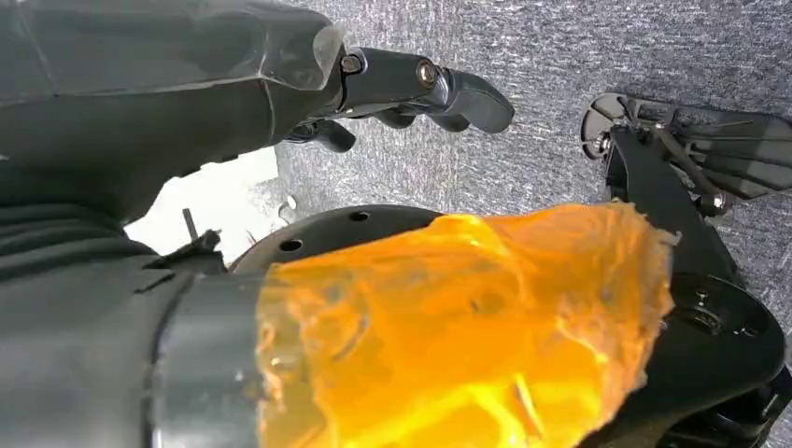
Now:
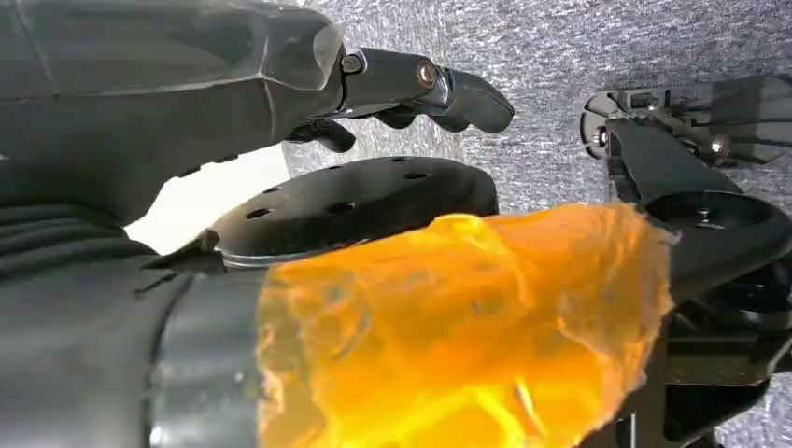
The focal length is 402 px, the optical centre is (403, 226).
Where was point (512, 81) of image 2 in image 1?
[522, 58]
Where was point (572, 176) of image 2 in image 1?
[561, 169]
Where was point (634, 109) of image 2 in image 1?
[640, 119]
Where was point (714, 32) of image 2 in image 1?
[738, 58]
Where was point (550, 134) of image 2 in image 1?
[550, 122]
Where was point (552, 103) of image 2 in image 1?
[559, 91]
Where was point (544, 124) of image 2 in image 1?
[546, 111]
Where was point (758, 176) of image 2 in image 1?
[737, 208]
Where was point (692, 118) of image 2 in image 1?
[692, 142]
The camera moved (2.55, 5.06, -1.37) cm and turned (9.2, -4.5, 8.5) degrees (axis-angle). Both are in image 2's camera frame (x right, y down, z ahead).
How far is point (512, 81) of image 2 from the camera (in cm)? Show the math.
Same point in image 1: (522, 58)
Lens distortion: small
Corrected for the turn = (522, 58) rotated by (-9.2, 4.5, -8.5) degrees = (529, 109)
Parallax in y = 109 - 81 = 28 px
Pixels from centre = 109 - 226 = -117 px
Depth = (focal length × move down - pixels from centre × move ahead) / parallax = (402 × 5.06 - (-117) × (-1.37)) / 28 = (2034.12 - 160.29) / 28 = 1873.83 / 28 = 66.9 cm
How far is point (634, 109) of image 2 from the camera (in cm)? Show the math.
Same point in image 1: (640, 119)
Lens distortion: small
Corrected for the turn = (640, 119) rotated by (-9.2, 4.5, -8.5) degrees = (660, 146)
Parallax in y = 146 - 109 = 37 px
Pixels from centre = 146 - 226 = -80 px
Depth = (focal length × move down - pixels from centre × move ahead) / parallax = (402 × 5.06 - (-80) × (-1.37)) / 37 = (2034.12 - 109.6) / 37 = 1924.52 / 37 = 52.0 cm
